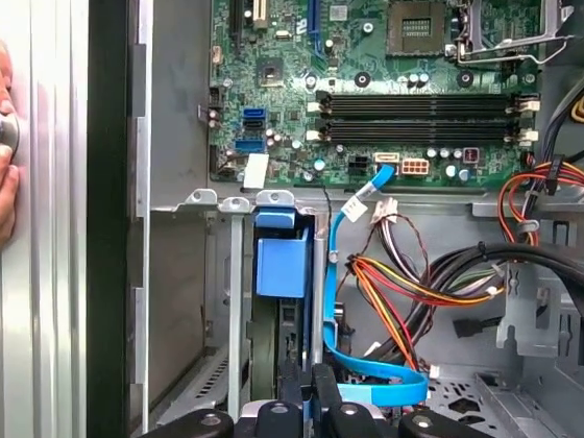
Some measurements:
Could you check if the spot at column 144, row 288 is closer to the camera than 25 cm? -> yes
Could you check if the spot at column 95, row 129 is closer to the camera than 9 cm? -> no
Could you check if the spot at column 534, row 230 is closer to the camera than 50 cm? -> yes
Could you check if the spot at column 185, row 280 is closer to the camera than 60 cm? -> yes
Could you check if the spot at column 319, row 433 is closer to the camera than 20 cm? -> yes
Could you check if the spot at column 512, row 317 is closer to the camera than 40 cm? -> yes
